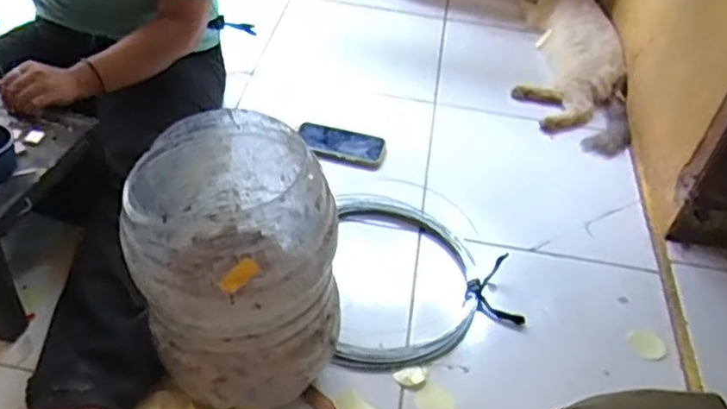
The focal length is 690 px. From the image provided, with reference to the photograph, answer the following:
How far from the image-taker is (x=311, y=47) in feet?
4.806

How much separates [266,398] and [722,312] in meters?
0.735

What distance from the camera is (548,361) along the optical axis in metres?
1.002

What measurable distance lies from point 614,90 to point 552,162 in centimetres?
22.2

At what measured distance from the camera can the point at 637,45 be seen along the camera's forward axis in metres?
1.366

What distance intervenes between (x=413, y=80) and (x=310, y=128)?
0.277 m

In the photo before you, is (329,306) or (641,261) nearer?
(329,306)

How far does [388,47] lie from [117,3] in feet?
2.078

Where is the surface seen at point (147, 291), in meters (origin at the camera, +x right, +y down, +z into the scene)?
(-0.233, 0.093, 0.721)

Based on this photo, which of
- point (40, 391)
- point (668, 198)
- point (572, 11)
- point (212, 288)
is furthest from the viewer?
point (572, 11)

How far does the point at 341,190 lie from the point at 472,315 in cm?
35.9

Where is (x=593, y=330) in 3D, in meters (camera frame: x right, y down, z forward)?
(0.341, 0.187, 1.043)

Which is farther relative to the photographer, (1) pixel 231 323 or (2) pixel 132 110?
(2) pixel 132 110

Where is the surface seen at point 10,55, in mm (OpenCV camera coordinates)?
(-612, -258, 1156)

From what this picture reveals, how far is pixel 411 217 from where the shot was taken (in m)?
1.139

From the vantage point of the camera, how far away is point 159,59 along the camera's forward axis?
3.449ft

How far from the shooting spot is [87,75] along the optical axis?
983 mm

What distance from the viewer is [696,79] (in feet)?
3.691

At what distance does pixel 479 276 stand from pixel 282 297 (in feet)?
1.491

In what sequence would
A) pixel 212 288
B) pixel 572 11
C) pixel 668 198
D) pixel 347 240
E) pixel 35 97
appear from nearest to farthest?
1. pixel 212 288
2. pixel 35 97
3. pixel 668 198
4. pixel 572 11
5. pixel 347 240

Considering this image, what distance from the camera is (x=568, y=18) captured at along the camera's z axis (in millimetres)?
1537

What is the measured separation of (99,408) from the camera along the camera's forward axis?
2.588 feet

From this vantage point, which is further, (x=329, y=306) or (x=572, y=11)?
(x=572, y=11)
